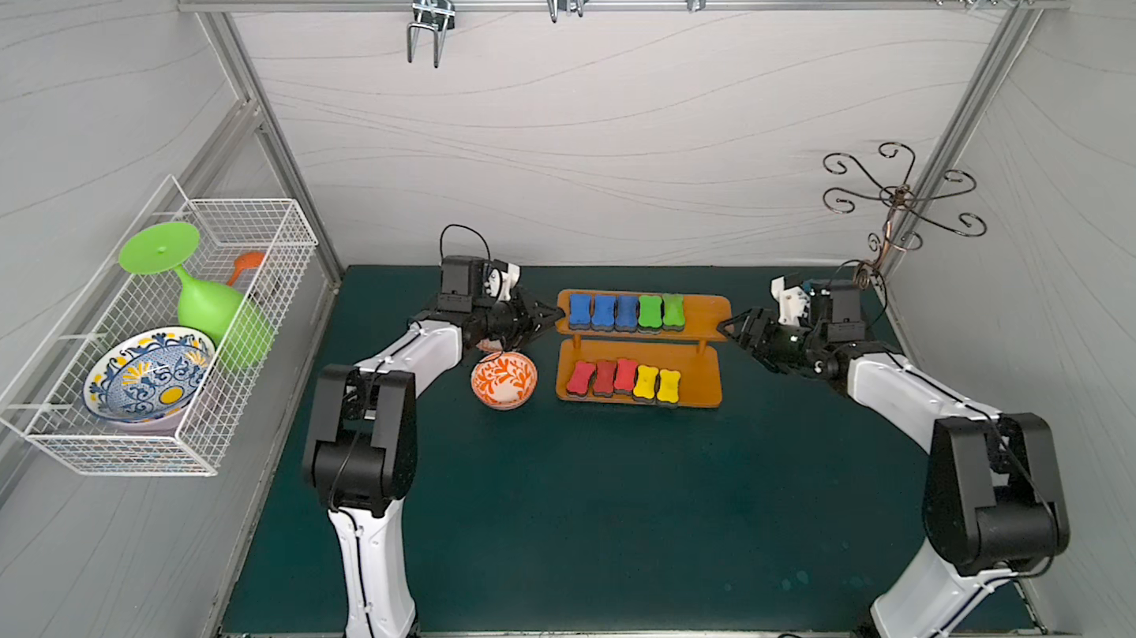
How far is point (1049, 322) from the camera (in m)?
0.83
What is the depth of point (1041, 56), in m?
0.85
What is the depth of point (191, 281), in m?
0.62
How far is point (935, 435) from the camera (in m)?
0.52
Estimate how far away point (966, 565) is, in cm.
50.5
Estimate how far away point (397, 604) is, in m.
0.64
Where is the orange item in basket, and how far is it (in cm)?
(245, 261), 78.8 cm
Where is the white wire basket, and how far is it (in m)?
(177, 346), 0.640 m
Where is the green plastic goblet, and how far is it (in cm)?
(163, 248), 59.2 cm
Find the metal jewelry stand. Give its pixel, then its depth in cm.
(901, 207), 89.4 cm
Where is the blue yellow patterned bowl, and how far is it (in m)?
(155, 374), 0.641 m
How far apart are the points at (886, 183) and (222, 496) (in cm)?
114.6
